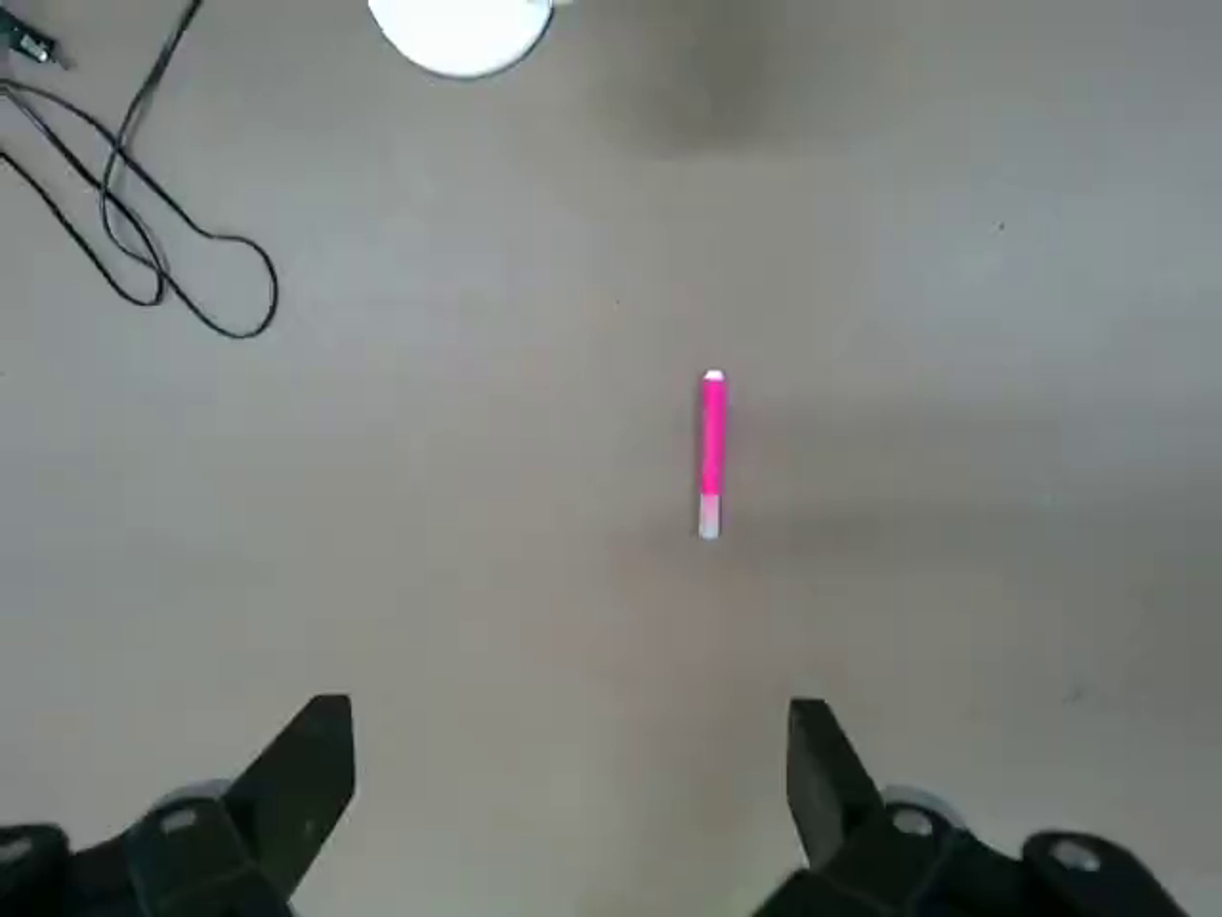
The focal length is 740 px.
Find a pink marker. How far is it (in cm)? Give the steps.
Pixel: (711, 453)
Edge pixels: (708, 539), (714, 369)
Span in the image = √((714 - 708)² + (539 - 369)²) = 170 px
Actual span ≈ 13.5 cm
Depth = focal length × actual span / span in the image = 740 × 13.5 / 170 = 58.8 cm
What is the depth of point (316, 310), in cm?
57.5
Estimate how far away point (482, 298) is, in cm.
57.3
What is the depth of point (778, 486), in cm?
59.7
